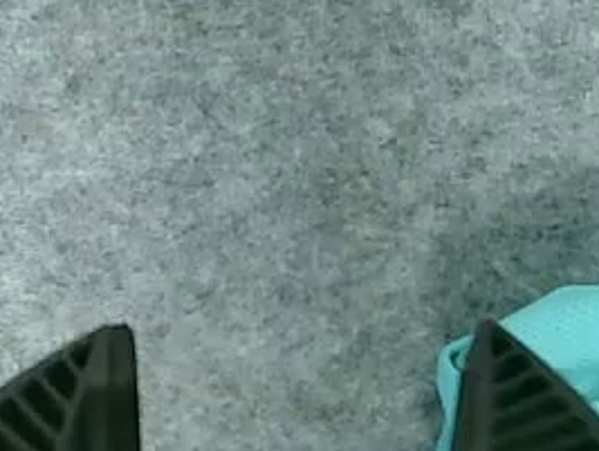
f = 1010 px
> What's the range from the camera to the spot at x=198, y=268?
~222 mm
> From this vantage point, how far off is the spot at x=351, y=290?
~225 mm
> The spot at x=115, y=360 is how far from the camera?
~123 mm
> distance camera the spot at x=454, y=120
~225 mm
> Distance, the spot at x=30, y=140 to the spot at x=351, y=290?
~78 mm
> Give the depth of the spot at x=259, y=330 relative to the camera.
~224 mm
